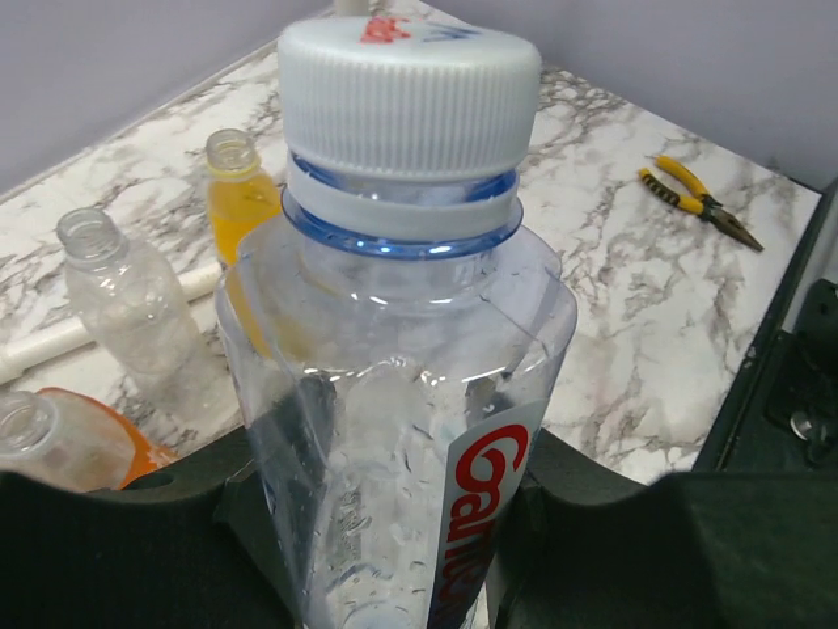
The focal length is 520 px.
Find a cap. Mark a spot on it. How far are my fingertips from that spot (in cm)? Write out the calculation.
Where the fingertips would meet: pixel (400, 386), depth ≈ 14.9 cm
Cap: pixel (402, 98), depth ≈ 5.0 cm
Forward = object depth − fingertip depth = 5.0 − 14.9 = -9.9 cm
Right of the fingertips ≈ 0.5 cm
Down from the fingertips ≈ -4.0 cm
Distance = √(forward² + right² + down²) = √((-9.9)² + 0.5² + (-4.0)²) = 10.7 cm
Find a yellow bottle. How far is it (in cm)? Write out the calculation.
Location: (242, 195)
Opposite edges: (207, 202), (273, 185)
Size in the image = √((273 − 207)² + (202 − 185)²) = 68 px
Real size ≈ 4.3 cm
Depth = focal length × real size / size in the image = 520 × 4.3 / 68 = 32.9 cm
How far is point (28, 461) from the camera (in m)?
0.237
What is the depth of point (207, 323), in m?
0.482
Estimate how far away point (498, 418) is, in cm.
6.2
